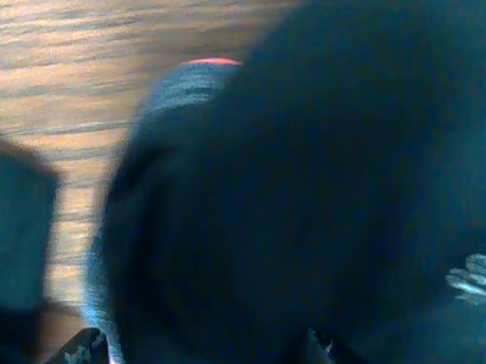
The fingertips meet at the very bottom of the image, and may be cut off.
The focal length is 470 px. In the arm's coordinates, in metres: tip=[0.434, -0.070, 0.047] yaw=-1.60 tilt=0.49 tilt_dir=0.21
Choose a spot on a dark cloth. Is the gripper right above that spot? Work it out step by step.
Dark cloth: at (442, 102)
Going straight down, the gripper lands at: (214, 316)
Error right in the picture ≈ 0.063 m
Error up in the picture ≈ 0.060 m
Picture right, in the arm's axes = (cos(yaw), sin(yaw)) = (cos(-1.60), sin(-1.60)) = (-0.029, -1.000)
Picture up, in the arm's axes = (-sin(yaw), cos(yaw)) = (1.000, -0.029)
Move = error right * picture right + error up * picture up = 0.063 * (-0.029, -1.000) + 0.060 * (1.000, -0.029) = (0.058, -0.065) m
Goal = tip + move = (0.434, -0.070) + (0.058, -0.065) = (0.492, -0.135) m
Length of the move = sqrt(0.058^2 + (-0.065)^2) = 0.087 m
Lined up (within 0.02 m)? 0.087 >= 0.02, so no
